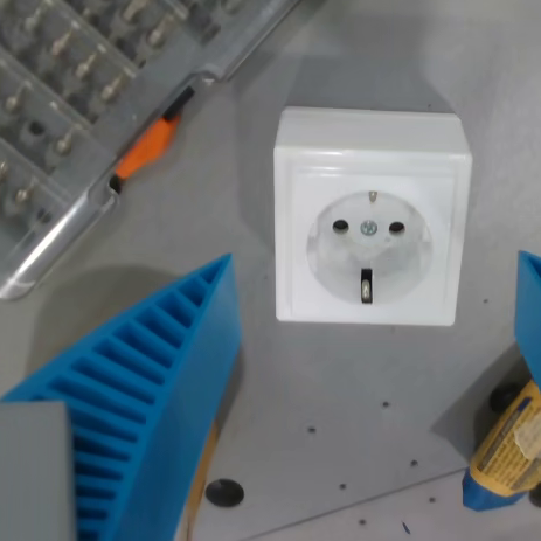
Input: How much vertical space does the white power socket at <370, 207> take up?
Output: about 51 mm
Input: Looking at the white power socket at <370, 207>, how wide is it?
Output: about 60 mm
